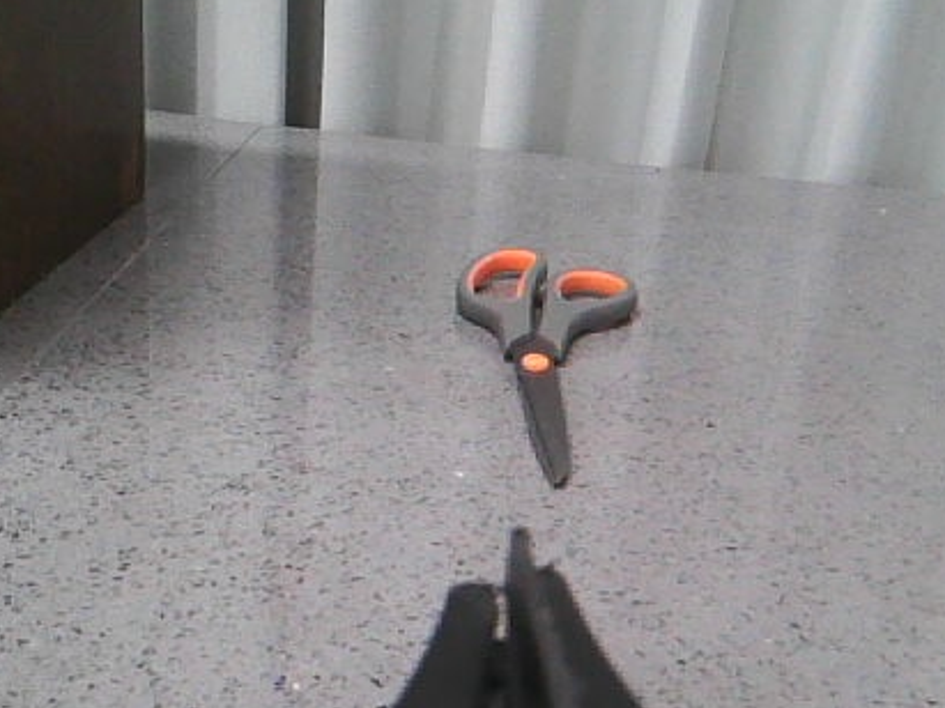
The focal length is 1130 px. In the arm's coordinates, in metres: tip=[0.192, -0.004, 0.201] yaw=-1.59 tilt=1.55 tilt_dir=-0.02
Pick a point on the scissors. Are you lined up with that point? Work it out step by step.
Scissors: at (541, 339)
Spot straight below the gripper: below the picture
Error right in the picture ≈ 0.019 m
Error up in the picture ≈ 0.314 m
Picture right, in the arm's axes = (cos(yaw), sin(yaw)) = (cos(-1.59), sin(-1.59)) = (-0.019, -1.000)
Picture up, in the arm's axes = (-sin(yaw), cos(yaw)) = (1.000, -0.019)
Move = error right · picture right + error up · picture up = 0.019 · (-0.019, -1.000) + 0.314 · (1.000, -0.019) = (0.314, -0.025) m
Target = tip + move = (0.192, -0.004) + (0.314, -0.025) = (0.506, -0.029) m
Length of the move = √(0.314² + (-0.025)²) = 0.315 m
Lined up (within 0.02 m)? 0.315 ≥ 0.02, so no
